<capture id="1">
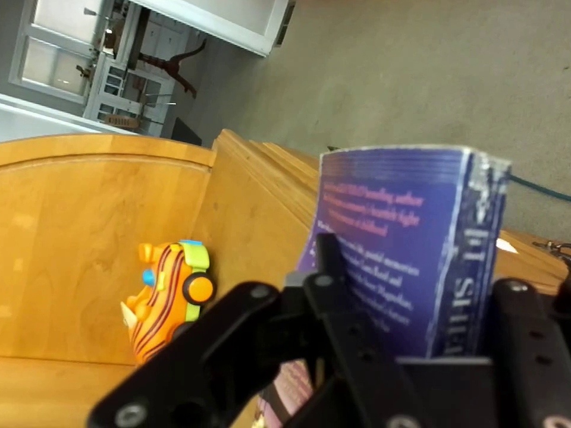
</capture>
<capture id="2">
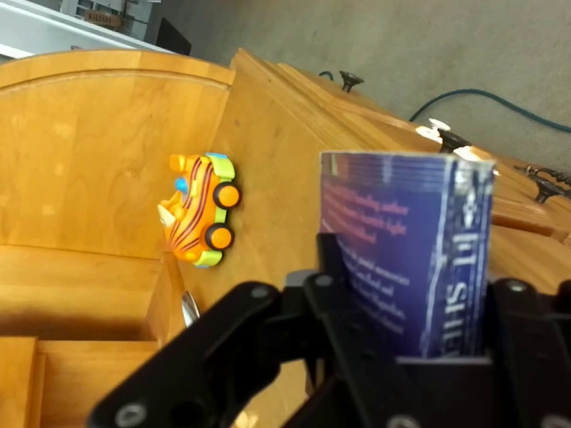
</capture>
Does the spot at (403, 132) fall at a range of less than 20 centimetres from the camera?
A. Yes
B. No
B. No
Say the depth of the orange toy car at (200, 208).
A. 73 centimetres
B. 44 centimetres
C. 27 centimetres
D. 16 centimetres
B. 44 centimetres
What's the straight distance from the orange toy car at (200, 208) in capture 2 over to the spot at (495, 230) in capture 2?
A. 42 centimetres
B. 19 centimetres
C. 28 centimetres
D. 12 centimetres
C. 28 centimetres
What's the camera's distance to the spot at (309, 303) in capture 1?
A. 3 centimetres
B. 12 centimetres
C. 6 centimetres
B. 12 centimetres
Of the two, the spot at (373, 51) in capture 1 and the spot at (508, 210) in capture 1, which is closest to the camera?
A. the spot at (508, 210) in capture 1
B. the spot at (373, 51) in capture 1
A. the spot at (508, 210) in capture 1
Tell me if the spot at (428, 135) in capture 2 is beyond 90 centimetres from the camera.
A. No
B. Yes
A. No
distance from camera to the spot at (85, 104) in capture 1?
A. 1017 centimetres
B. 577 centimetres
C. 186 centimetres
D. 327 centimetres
B. 577 centimetres
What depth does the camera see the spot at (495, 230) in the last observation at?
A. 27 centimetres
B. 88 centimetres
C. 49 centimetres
A. 27 centimetres
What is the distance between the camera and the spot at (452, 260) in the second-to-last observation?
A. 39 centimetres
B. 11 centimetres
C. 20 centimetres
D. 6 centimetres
B. 11 centimetres
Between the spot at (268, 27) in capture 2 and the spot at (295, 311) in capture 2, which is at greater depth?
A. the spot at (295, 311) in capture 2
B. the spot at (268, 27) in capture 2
B. the spot at (268, 27) in capture 2
